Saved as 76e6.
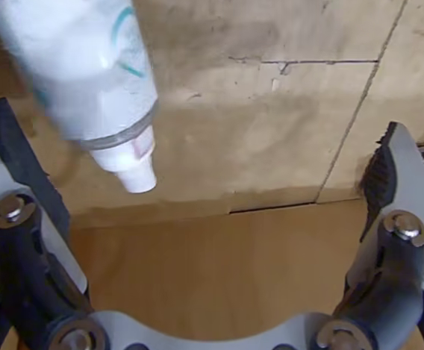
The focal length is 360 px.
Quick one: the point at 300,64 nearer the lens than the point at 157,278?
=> Yes.
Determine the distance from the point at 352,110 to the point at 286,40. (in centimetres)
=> 6.2 centimetres.
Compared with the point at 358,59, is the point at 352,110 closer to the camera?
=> No.
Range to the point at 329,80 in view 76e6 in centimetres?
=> 17.0 centimetres.
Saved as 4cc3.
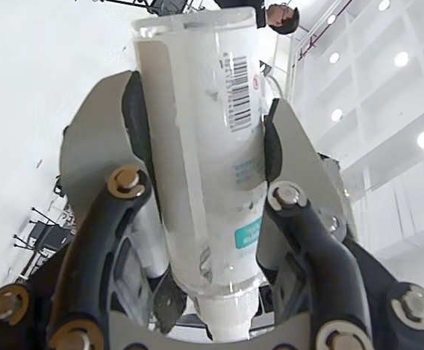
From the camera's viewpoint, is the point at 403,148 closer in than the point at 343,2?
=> Yes.
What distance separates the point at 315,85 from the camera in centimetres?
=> 952.1 centimetres.
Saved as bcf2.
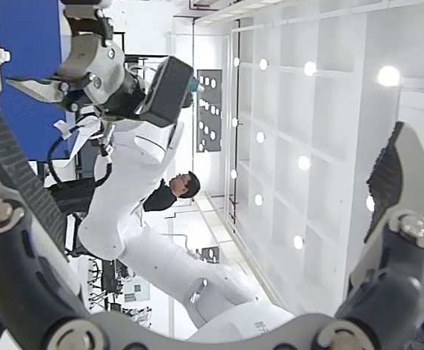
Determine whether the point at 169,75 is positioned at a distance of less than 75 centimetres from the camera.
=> Yes.
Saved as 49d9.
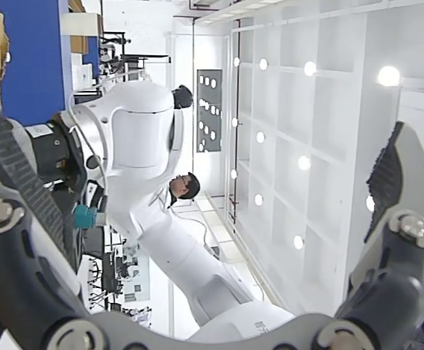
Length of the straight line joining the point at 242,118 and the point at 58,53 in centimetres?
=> 905.4 centimetres.
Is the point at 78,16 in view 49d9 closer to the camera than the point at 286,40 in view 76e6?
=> No.
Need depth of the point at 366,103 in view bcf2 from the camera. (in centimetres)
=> 701.4 centimetres.
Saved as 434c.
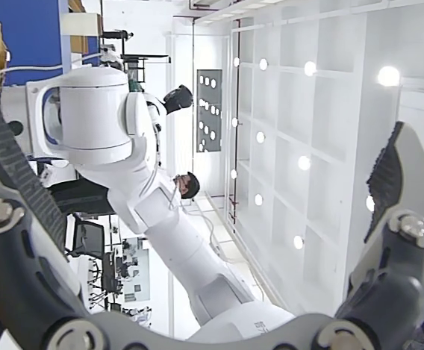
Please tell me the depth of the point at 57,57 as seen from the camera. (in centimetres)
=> 112.3 centimetres.
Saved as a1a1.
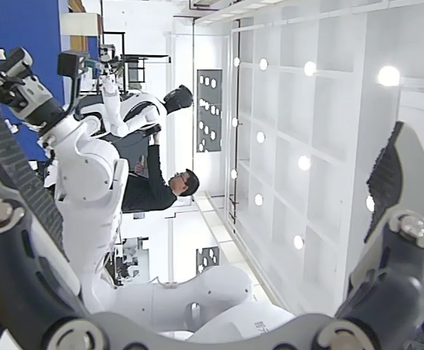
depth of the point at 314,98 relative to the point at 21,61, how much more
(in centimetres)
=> 772.6 centimetres.
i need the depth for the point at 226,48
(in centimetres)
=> 967.7 centimetres.
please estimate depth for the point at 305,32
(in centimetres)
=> 841.0 centimetres.
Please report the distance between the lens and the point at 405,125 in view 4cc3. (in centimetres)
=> 703.2 centimetres.
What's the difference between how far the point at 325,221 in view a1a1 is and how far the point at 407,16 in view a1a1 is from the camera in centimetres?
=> 256.4 centimetres.
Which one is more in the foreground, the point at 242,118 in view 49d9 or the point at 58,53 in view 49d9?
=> The point at 58,53 in view 49d9.
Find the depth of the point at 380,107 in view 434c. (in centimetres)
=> 699.9 centimetres.
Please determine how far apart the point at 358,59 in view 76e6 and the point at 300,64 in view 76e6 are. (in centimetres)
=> 2.9 centimetres.
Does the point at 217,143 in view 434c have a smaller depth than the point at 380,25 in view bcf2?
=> No.
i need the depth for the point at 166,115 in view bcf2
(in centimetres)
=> 38.1 centimetres.
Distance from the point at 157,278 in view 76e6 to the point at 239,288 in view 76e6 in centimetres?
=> 4.6 centimetres.
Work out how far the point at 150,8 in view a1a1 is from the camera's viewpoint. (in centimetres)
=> 859.4 centimetres.
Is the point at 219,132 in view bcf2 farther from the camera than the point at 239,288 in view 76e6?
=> Yes.
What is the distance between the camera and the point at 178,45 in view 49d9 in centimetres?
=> 858.9 centimetres.
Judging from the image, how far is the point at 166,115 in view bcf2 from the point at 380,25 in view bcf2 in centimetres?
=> 768.8 centimetres.
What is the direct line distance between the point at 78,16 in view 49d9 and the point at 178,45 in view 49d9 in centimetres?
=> 795.4 centimetres.
